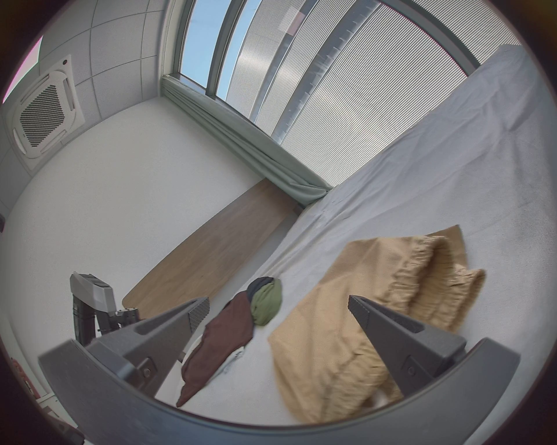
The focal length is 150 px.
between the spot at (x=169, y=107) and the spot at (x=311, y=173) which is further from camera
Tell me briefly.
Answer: The spot at (x=169, y=107) is the farther one.
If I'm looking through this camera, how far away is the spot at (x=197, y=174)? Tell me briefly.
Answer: The camera is 115 centimetres from the spot at (x=197, y=174).
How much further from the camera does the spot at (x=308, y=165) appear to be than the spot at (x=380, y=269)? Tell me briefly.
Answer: About 100 centimetres.
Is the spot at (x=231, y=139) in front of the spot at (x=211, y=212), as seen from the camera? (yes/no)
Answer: No
